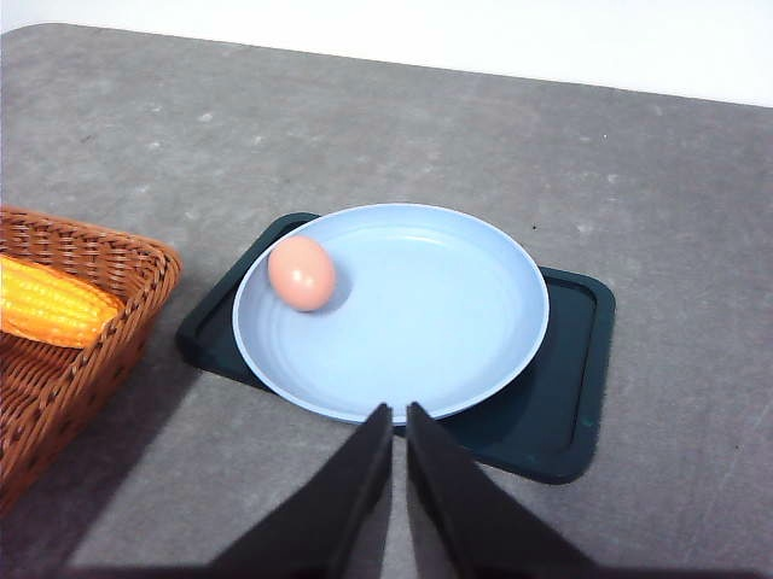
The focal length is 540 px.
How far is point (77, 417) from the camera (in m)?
0.299
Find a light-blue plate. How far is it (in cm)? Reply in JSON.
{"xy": [435, 314], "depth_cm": 37.1}
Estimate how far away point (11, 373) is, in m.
0.338
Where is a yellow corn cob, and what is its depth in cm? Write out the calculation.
Position in the image: (48, 302)
Edge pixels: (47, 342), (64, 272)
Span in the image = √((64 - 47)² + (342 - 272)²) = 72 px
True span ≈ 4.4 cm
Depth = focal length · true span / span in the image = 540 · 4.4 / 72 = 33.0 cm
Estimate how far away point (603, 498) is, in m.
0.286
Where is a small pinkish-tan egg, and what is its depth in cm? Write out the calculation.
Position in the image: (301, 273)
Edge pixels: (276, 247), (328, 299)
Span in the image = √((328 - 276)² + (299 - 247)²) = 74 px
True span ≈ 5.0 cm
Depth = focal length · true span / span in the image = 540 · 5.0 / 74 = 36.5 cm
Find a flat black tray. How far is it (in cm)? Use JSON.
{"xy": [556, 398], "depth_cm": 32.5}
